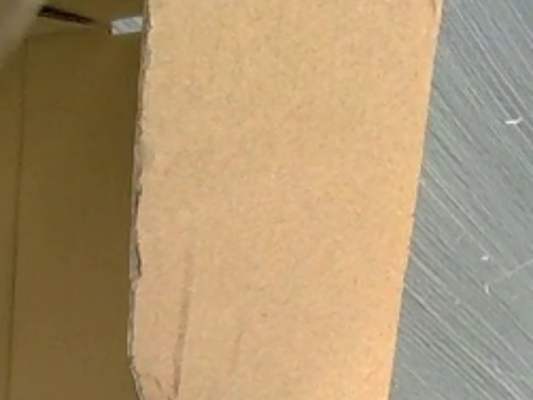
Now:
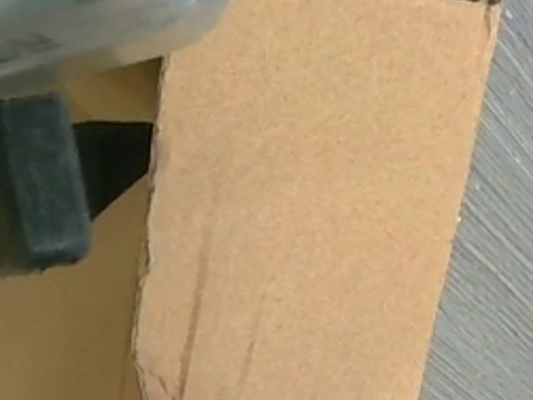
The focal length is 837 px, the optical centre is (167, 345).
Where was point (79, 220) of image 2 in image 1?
moved
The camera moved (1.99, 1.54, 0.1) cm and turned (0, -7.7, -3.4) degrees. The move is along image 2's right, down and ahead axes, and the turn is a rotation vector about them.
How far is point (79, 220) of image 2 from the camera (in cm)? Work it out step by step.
In image 1: it moved, so can't triangulate
Depth: about 11.3 cm
